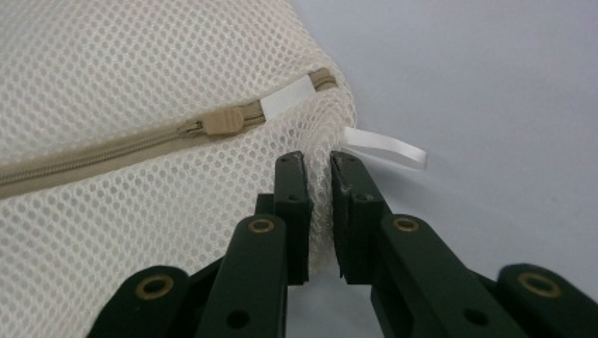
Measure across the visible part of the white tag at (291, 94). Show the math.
Real size ≈ 2.3 cm
Edge pixels: (263, 110), (312, 84)
Size in pixels = √((312 − 263)² + (110 − 84)²) = 55 px
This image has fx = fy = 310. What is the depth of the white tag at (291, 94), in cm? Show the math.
Depth = focal length × real size / size in pixels = 310 × 2.3 / 55 = 13.0 cm
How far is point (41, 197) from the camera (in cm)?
12.3
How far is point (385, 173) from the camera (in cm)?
11.3
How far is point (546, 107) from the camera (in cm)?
13.0
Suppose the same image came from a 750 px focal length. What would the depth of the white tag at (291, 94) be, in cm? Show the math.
Depth = focal length × real size / size in pixels = 750 × 2.3 / 55 = 31.4 cm
